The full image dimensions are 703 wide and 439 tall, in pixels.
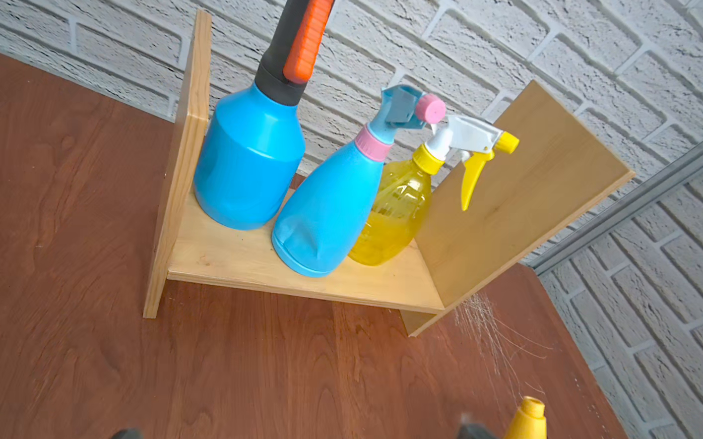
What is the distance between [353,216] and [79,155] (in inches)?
13.93

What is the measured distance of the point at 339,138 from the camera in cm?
61.9

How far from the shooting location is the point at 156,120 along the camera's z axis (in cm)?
49.0

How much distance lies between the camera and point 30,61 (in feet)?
1.500

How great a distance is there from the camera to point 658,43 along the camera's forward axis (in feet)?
1.953

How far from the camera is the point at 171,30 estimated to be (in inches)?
18.39

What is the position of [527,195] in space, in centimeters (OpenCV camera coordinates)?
(18.5, -2.1, 39.7)

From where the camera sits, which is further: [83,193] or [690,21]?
[690,21]

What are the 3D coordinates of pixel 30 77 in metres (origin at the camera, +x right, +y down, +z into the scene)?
(-0.440, -0.184, 0.415)

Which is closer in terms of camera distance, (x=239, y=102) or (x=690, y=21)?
(x=239, y=102)

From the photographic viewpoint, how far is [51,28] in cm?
43.8

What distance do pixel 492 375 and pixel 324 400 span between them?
0.301 metres

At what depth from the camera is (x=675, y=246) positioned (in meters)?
0.722

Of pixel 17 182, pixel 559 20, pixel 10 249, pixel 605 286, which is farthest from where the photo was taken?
pixel 605 286

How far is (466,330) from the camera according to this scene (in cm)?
56.8

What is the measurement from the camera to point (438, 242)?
0.487m

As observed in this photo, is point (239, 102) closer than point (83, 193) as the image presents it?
Yes

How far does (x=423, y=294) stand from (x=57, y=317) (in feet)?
1.313

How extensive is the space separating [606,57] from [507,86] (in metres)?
0.141

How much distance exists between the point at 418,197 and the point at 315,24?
19.6 centimetres

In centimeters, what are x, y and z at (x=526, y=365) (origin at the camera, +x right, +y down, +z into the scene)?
(28.9, 23.3, 59.5)

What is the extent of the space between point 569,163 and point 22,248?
0.541 m

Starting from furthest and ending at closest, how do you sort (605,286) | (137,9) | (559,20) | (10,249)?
(605,286), (559,20), (137,9), (10,249)
